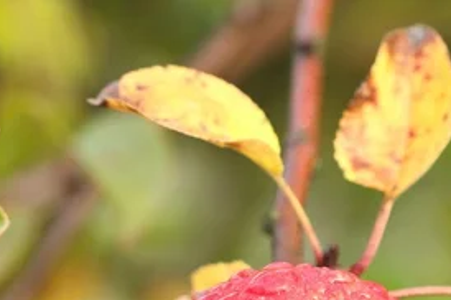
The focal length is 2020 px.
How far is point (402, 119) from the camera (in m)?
0.463
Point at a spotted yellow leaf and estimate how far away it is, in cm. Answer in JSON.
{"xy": [196, 109], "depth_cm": 44.1}
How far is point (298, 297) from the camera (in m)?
0.418
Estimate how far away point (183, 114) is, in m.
0.437
